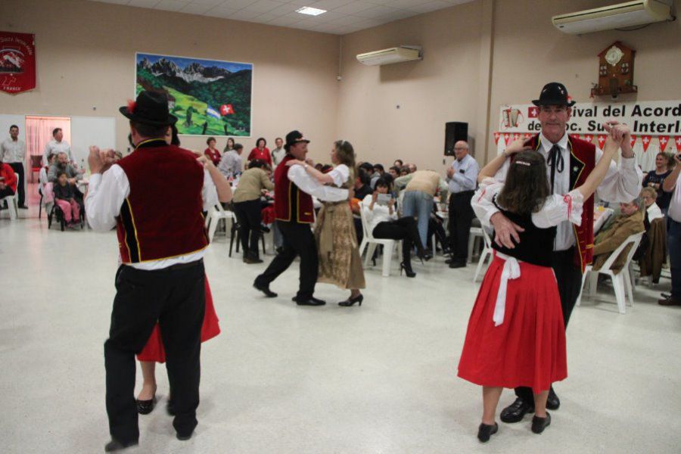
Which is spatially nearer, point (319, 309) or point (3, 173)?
point (319, 309)

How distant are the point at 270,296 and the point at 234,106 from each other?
8.71m

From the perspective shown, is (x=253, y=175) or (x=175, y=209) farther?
(x=253, y=175)

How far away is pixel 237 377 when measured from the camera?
3.35 m

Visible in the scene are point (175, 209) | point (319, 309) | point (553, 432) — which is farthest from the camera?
point (319, 309)

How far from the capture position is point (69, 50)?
11.4 m

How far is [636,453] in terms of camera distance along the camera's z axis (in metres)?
2.65

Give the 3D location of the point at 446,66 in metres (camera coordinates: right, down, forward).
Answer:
(1.96, -2.96, 10.81)

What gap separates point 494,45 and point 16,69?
8.75 m

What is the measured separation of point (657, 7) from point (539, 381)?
6.44 metres

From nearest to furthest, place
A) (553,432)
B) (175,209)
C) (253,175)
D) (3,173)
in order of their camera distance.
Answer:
(175,209) → (553,432) → (253,175) → (3,173)

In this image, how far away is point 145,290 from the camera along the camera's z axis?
2.28 m

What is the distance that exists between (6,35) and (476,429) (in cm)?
1139

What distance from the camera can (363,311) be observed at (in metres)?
4.84

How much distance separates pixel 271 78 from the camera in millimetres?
13367

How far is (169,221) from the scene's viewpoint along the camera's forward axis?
7.48ft

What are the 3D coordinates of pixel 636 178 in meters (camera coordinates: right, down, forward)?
(1.38, -0.22, 2.73)

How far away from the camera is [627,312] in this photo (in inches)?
204

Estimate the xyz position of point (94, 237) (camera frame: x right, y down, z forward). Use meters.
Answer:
(-3.39, 0.15, 8.09)

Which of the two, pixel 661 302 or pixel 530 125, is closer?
pixel 661 302

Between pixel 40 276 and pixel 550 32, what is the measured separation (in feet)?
25.1

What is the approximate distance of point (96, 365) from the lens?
11.3 feet

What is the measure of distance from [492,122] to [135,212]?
8611 millimetres
